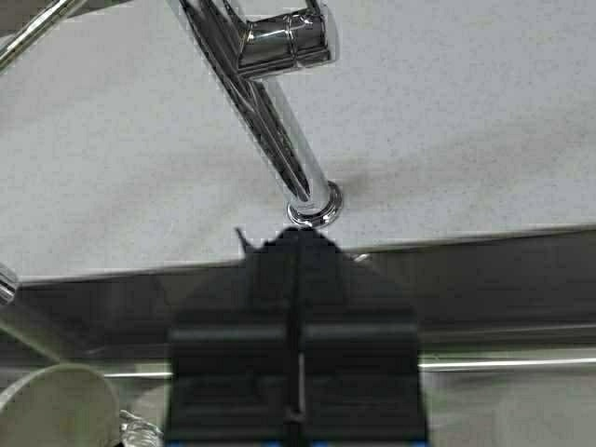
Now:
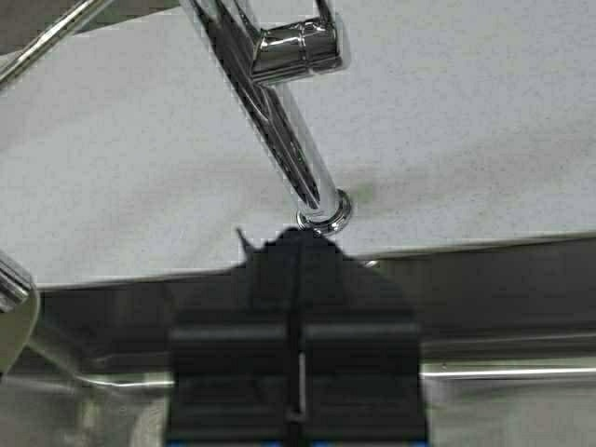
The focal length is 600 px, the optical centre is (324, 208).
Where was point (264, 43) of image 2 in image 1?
[250, 35]
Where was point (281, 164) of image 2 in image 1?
[270, 157]
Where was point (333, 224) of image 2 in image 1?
[325, 217]
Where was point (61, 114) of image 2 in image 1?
[50, 103]
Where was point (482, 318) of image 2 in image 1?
[475, 310]
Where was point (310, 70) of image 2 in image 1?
[298, 63]
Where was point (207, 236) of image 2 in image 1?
[197, 228]
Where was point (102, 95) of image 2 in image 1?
[91, 84]
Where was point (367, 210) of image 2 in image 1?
[359, 203]
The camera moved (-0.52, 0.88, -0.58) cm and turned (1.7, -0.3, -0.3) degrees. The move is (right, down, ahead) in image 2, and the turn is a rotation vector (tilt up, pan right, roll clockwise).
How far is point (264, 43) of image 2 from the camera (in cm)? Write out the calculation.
In image 1: (250, 35)
Lens distortion: small
Without the rotation = (250, 35) rotated by (-1.7, 0.3, 0.3) degrees = (255, 54)
Disparity in y = 54 - 43 = 11 px
Pixels from centre = 54 - 208 = -154 px
Depth = (focal length · move down - pixels from centre · move ahead) / disparity = (600 · 0.88 - (-154) · (-0.58)) / 11 = (528 - 89.32) / 11 = 438.68 / 11 = 39.9 cm
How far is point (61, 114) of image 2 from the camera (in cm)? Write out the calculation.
In image 1: (50, 103)
Lens distortion: small
Without the rotation = (50, 103) rotated by (-1.7, 0.3, 0.3) degrees = (56, 120)
Disparity in y = 120 - 114 = 6 px, too small to triangulate
Depth ≈ 81.2 cm
